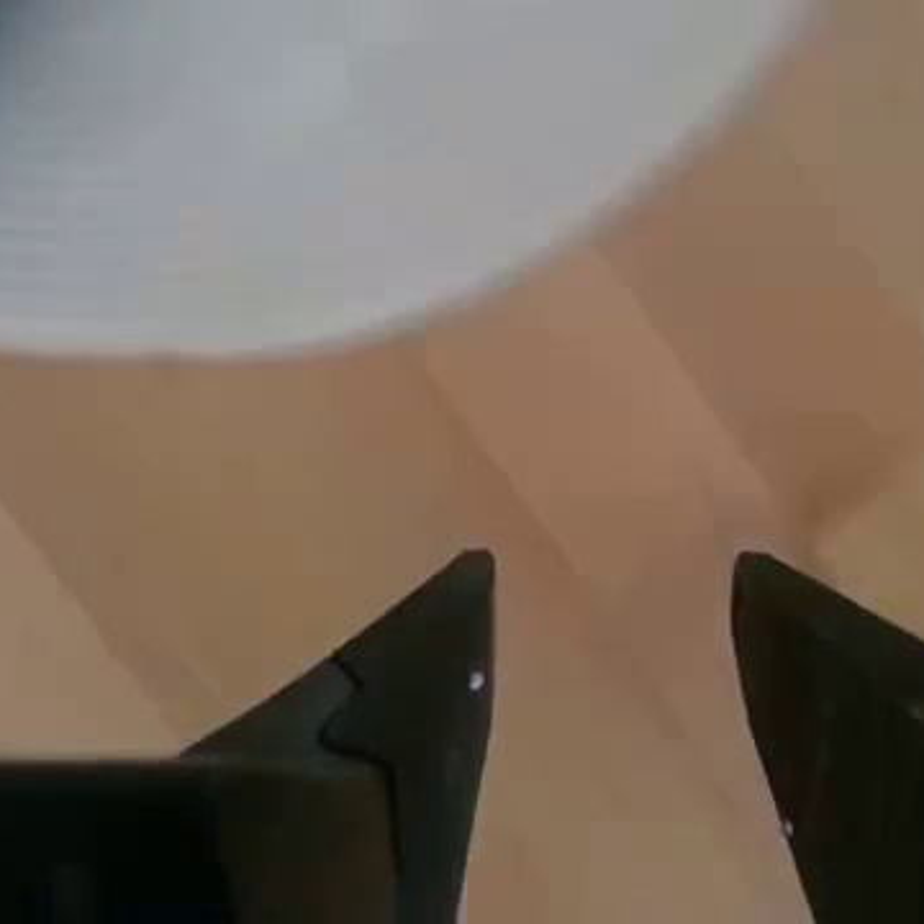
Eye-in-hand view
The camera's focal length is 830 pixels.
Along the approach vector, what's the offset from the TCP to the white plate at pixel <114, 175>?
9.8 centimetres along the approach axis.
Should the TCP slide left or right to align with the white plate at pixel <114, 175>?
The white plate at pixel <114, 175>? left.
